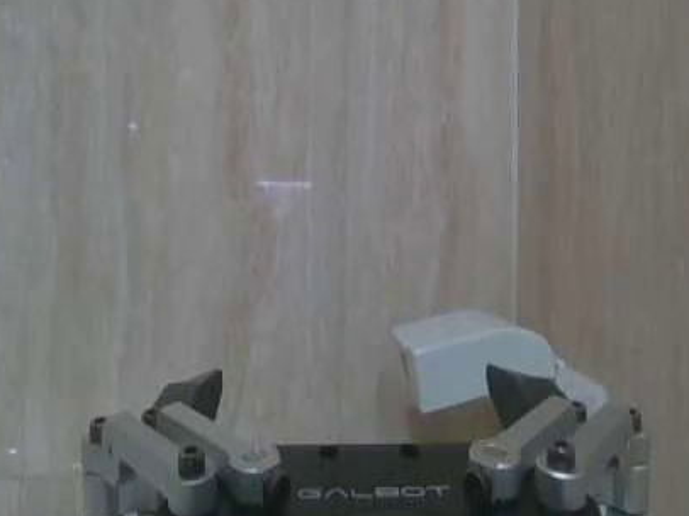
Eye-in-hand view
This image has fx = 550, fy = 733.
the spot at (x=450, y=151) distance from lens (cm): 49
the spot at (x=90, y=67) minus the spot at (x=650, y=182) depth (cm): 7
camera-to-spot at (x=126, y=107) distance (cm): 46
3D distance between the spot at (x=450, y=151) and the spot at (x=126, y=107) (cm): 28
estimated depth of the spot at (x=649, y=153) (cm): 39
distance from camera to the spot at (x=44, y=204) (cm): 44
